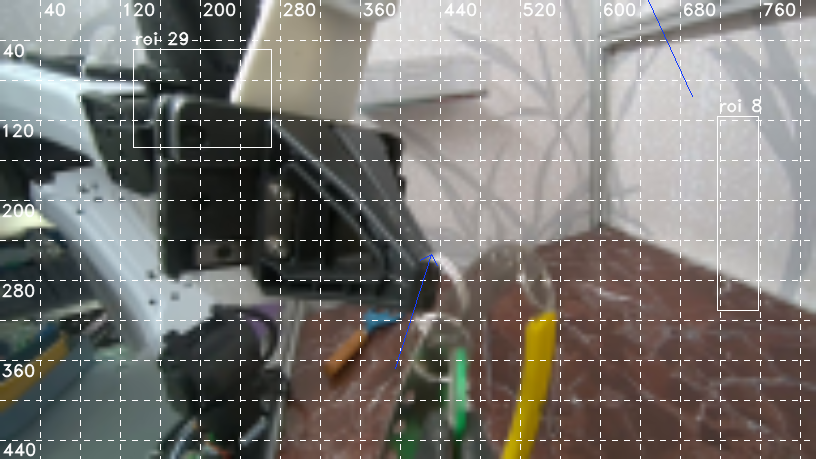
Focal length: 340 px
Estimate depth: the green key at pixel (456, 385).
Approximately 86 millimetres

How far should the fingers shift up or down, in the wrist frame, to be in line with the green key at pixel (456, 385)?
16 millimetres up

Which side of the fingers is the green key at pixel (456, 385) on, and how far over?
3 millimetres to the right

